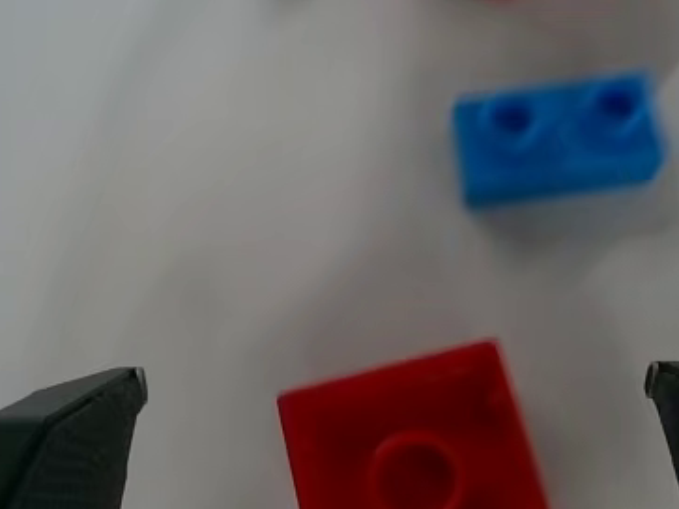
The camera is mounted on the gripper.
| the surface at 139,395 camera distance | 0.104 m |
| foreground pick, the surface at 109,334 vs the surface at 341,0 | The surface at 109,334 |
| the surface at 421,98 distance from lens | 0.159 m |
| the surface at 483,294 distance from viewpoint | 0.136 m |
